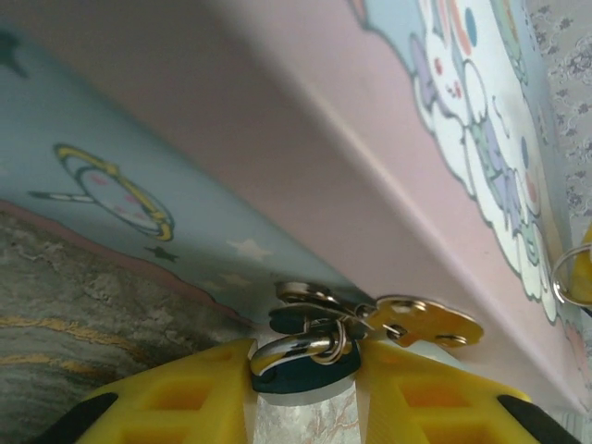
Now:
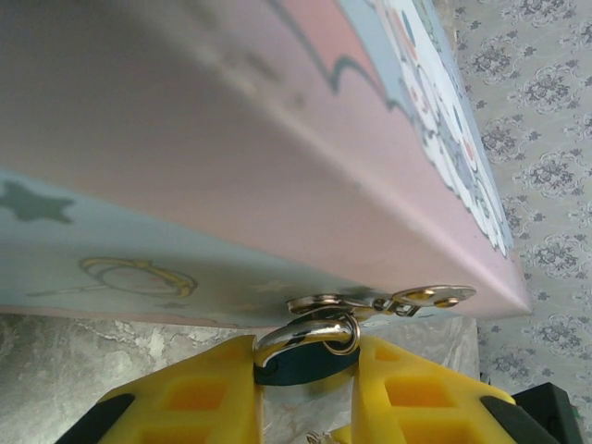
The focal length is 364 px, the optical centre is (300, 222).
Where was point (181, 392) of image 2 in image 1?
on the gripper
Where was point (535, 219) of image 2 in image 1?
out of view
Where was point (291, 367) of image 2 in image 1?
moved
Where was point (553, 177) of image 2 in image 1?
out of view
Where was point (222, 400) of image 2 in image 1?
on the gripper
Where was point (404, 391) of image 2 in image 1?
on the gripper
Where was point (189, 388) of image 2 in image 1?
on the gripper
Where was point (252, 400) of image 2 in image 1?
on the gripper
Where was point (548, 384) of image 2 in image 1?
out of view
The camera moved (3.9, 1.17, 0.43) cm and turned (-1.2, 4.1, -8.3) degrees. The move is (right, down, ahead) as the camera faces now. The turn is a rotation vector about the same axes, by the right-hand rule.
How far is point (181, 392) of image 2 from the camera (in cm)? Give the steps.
In image 1: it moves with the camera, so can't triangulate
Depth by eye ≈ 6.8 cm
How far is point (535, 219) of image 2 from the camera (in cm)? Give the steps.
In image 1: out of view, so can't triangulate
Depth by eye ≈ 52.0 cm
